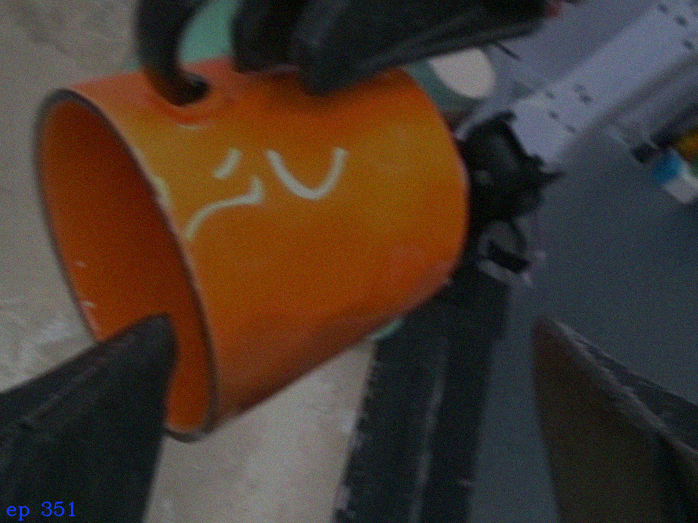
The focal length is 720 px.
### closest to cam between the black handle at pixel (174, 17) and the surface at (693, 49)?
The black handle at pixel (174, 17), I think.

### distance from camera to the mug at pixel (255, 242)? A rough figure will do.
Its depth is about 15 cm.

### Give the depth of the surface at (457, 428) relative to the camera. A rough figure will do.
Looks like 63 cm.

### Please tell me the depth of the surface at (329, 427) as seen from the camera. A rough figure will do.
The surface at (329, 427) sits about 58 cm away.

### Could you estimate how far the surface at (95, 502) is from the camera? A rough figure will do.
About 11 cm.

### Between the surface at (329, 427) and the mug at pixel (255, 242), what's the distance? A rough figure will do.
Roughly 45 cm in a straight line.

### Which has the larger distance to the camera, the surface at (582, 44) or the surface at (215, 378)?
My answer is the surface at (582, 44).

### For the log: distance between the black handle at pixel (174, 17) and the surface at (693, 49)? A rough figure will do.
Looks like 48 cm.

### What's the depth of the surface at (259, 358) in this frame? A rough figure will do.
Its depth is about 16 cm.

